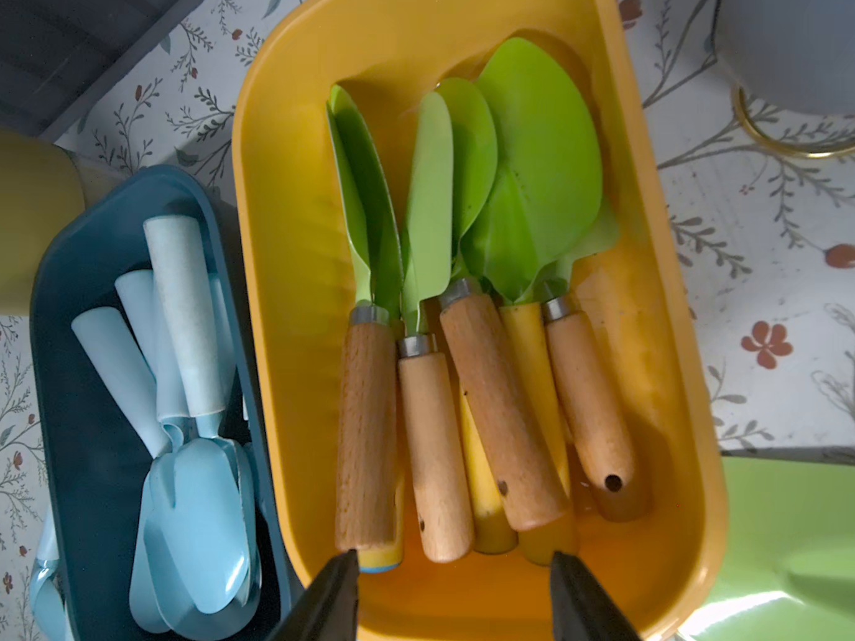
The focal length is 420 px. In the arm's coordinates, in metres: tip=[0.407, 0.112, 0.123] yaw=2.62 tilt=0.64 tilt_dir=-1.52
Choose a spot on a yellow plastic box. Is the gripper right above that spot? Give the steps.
Yellow plastic box: pixel (391, 32)
Where the gripper would land: (517, 510)
Offset right in the picture ≈ -0.061 m
Offset up in the picture ≈ 0.185 m
Picture right, in the arm's axes = (cos(yaw), sin(yaw)) = (cos(2.62), sin(2.62)) = (-0.867, 0.498)
Picture up, in the arm's axes = (-sin(yaw), cos(yaw)) = (-0.498, -0.867)
Move = offset right × picture right + offset up × picture up = -0.061 × (-0.867, 0.498) + 0.185 × (-0.498, -0.867) = (-0.039, -0.191) m
Target = tip + move = (0.407, 0.112) + (-0.039, -0.191) = (0.368, -0.079) m
Distance to move = √((-0.039)² + (-0.191)²) = 0.195 m
Lined up (within 0.02 m)? 0.195 ≥ 0.02, so no
